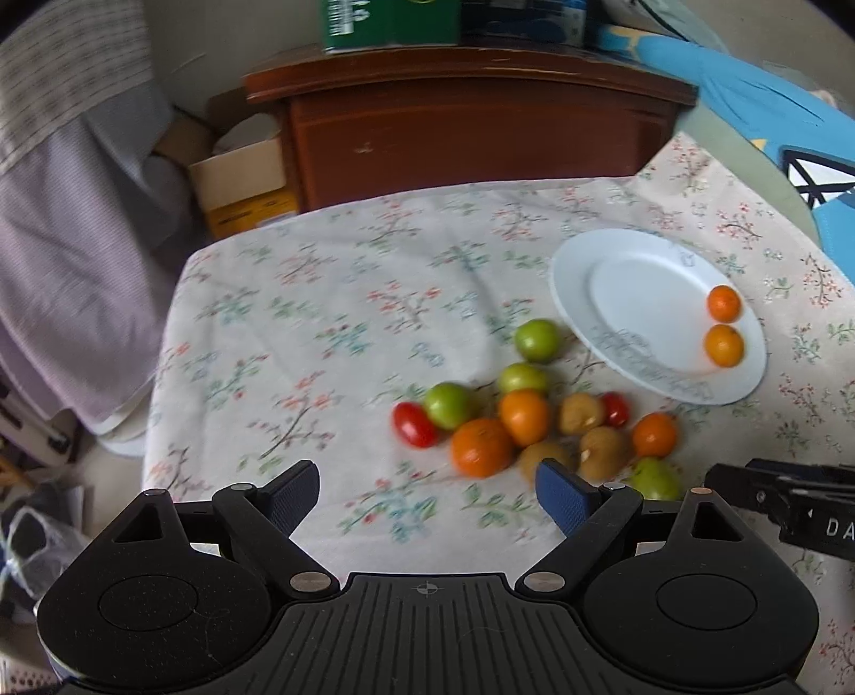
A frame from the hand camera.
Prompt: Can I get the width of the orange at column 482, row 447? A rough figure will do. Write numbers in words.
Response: Three centimetres.

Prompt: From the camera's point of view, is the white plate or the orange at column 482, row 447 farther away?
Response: The white plate.

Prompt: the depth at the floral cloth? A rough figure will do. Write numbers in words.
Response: Twenty-nine centimetres.

